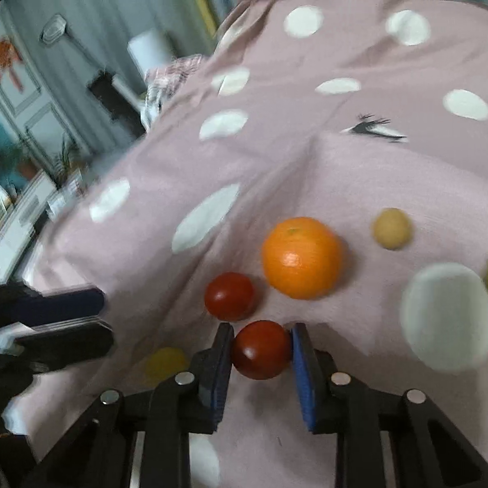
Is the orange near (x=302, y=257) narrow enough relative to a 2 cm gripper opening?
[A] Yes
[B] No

[B]

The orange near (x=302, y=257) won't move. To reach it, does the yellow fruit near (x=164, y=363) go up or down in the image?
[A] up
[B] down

[A]

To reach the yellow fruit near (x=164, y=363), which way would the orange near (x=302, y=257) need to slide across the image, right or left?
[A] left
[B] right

[A]

